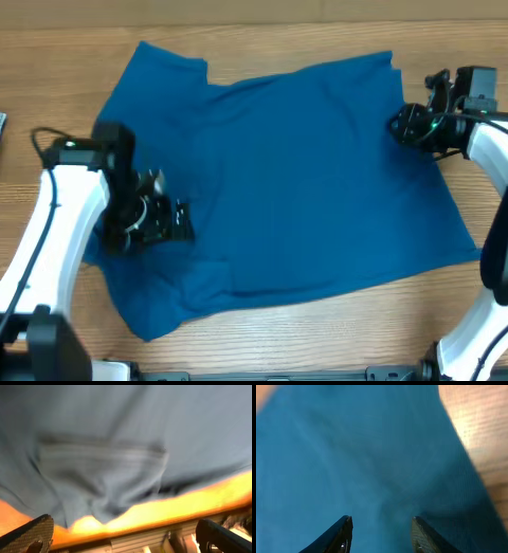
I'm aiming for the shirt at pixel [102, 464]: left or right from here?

left

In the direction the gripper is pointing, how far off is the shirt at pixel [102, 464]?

approximately 119 millimetres

